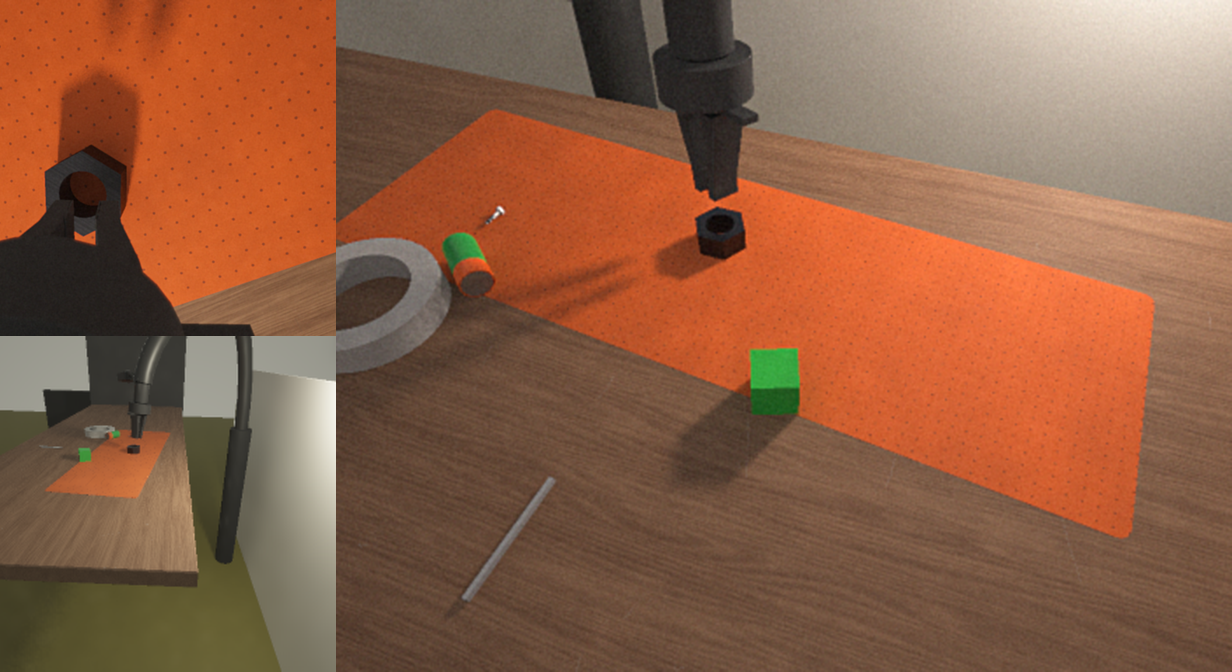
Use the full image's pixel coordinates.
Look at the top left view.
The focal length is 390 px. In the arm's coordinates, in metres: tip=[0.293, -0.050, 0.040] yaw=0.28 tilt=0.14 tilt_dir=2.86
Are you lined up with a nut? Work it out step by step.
Nut: pixel (96, 166)
Where the gripper would land: (107, 194)
Offset right in the image ~ -0.001 m
Offset up in the image ~ 0.021 m
Image right, in the arm's axes = (cos(yaw), sin(yaw)) = (cos(0.28), sin(0.28)) = (0.961, 0.276)
Image up, in the arm's axes = (-sin(yaw), cos(yaw)) = (-0.276, 0.961)
Move = offset right * image right + offset up * image up = -0.001 * (0.961, 0.276) + 0.021 * (-0.276, 0.961) = (-0.007, 0.020) m
New position = tip + move = (0.293, -0.050) + (-0.007, 0.020) = (0.286, -0.030) m
Distance to move = sqrt((-0.007)**2 + 0.020**2) = 0.021 m
Lined up (within 0.02 m)? 0.021 >= 0.02, so no
